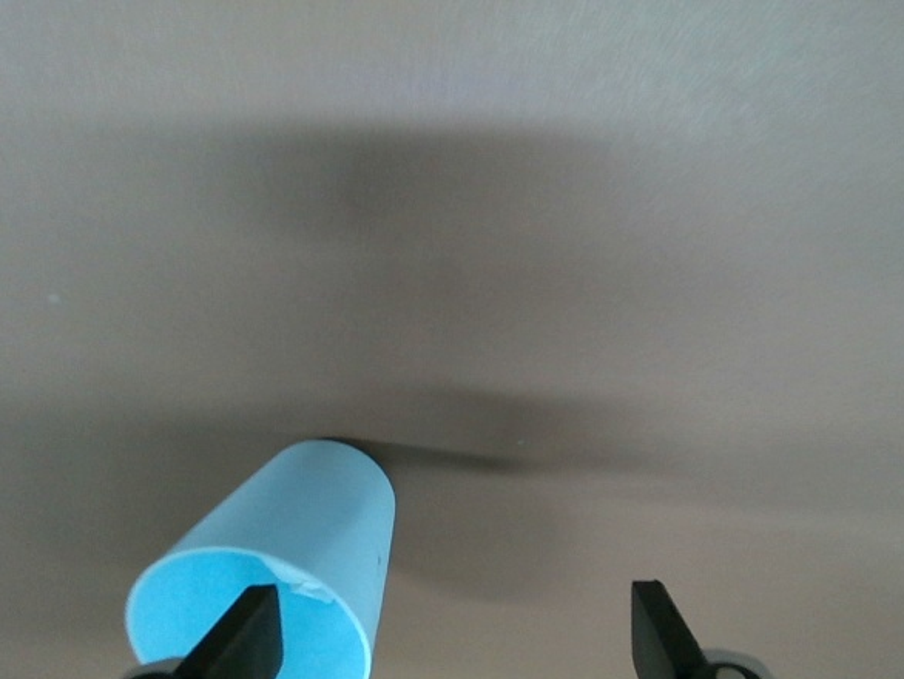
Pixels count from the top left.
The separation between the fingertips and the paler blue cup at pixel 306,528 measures 5.7 cm.
